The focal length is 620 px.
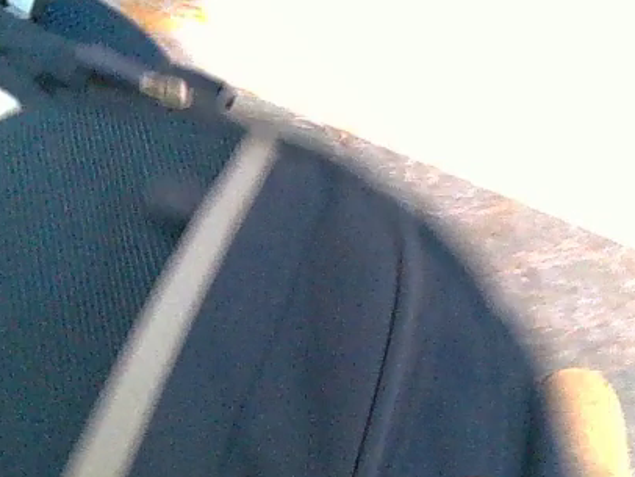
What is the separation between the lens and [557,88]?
389 mm

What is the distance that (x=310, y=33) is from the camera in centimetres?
37.1

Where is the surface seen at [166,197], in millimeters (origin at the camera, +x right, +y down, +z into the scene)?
(-52, -14, 214)

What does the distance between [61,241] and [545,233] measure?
0.375 metres

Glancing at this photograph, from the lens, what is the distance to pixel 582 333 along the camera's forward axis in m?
0.429

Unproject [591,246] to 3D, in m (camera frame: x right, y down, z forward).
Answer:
(0.219, 0.006, 0.486)

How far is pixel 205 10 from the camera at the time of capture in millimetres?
363

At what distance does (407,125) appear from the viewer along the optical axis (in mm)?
423

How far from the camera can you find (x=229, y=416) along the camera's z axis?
18.1 centimetres

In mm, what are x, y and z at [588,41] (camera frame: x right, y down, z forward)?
(157, -113, 361)

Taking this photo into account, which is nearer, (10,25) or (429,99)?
(10,25)

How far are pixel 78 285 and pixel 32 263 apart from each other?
0.015 m

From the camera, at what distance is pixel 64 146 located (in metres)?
0.211

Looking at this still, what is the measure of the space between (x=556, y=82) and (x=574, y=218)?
0.141m

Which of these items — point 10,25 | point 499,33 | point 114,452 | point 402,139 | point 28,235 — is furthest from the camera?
point 402,139

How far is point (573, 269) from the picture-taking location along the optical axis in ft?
1.510

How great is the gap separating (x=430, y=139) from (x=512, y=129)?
5.4cm

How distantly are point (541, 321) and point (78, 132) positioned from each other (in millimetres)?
324

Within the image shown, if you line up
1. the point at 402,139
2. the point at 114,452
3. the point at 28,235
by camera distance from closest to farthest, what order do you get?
the point at 114,452, the point at 28,235, the point at 402,139

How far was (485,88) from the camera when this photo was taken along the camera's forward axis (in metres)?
0.394

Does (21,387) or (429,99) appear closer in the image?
(21,387)

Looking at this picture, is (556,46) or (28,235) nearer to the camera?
(28,235)
